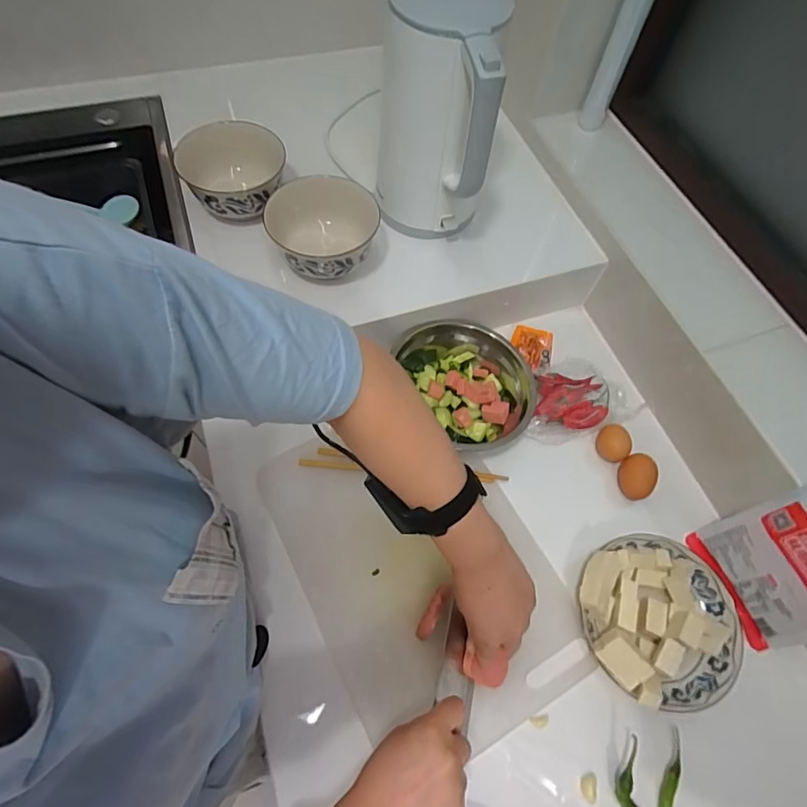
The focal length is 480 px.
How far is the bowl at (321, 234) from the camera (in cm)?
60.5
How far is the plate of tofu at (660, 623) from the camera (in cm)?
52.1
